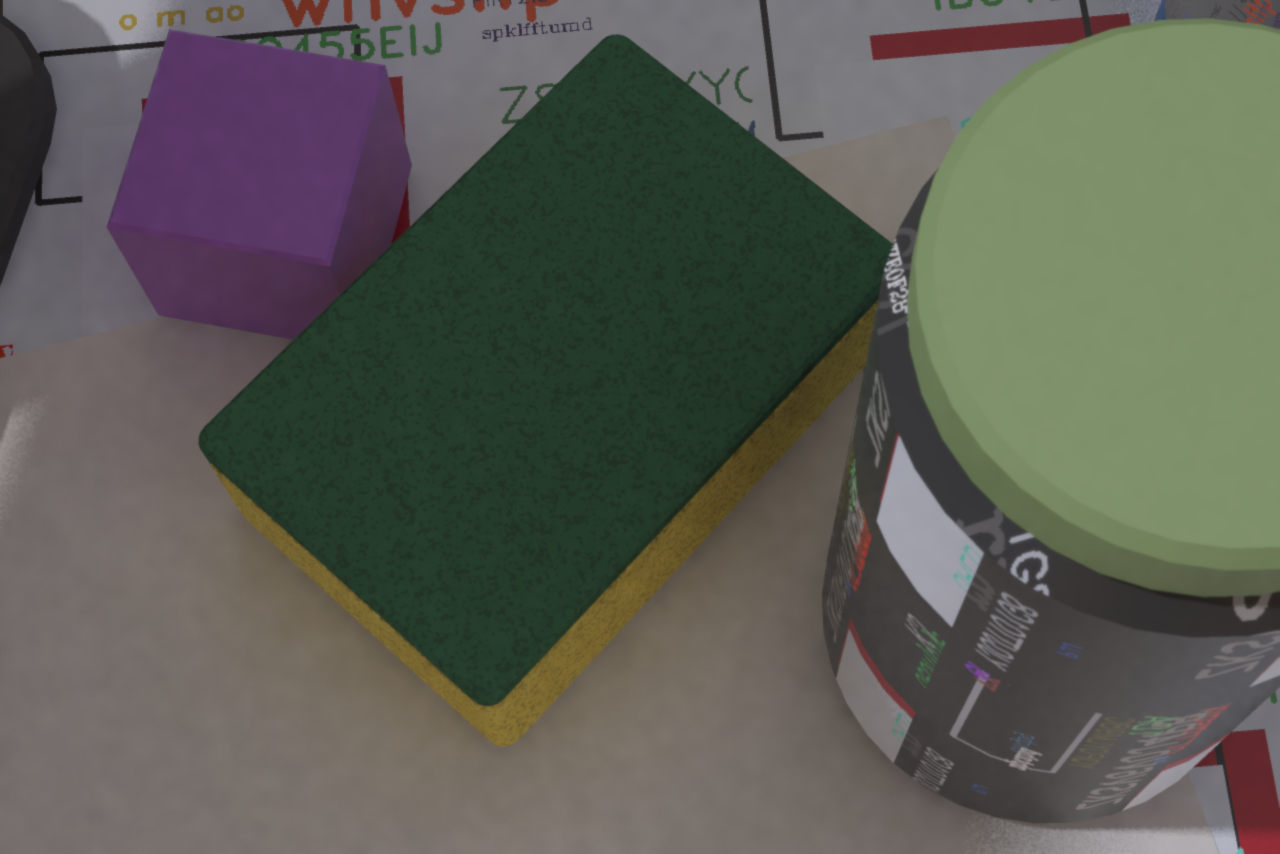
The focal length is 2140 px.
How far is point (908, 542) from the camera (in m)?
0.289
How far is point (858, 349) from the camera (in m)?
0.399
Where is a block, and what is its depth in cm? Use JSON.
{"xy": [258, 182], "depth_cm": 38.7}
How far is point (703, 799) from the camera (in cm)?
38.8
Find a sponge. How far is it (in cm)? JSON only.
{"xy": [554, 384], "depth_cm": 37.5}
